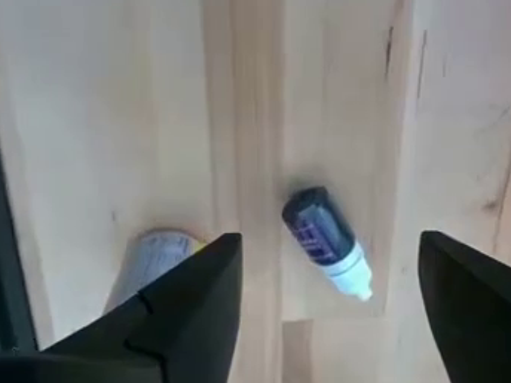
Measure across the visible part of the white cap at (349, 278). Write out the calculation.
True span: about 1.4 cm
Edge pixels: (337, 287), (368, 267)
Apparent span = sqrt((368 - 337)^2 + (287 - 267)^2) = 37 px
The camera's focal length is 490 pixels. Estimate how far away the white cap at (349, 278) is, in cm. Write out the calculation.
Depth = focal length * true span / apparent span = 490 * 1.4 / 37 = 18.5 cm
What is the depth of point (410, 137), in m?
0.179
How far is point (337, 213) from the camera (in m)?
0.176
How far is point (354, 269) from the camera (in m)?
0.177
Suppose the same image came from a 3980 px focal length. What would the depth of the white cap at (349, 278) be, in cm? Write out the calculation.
Depth = focal length * true span / apparent span = 3980 * 1.4 / 37 = 150.6 cm
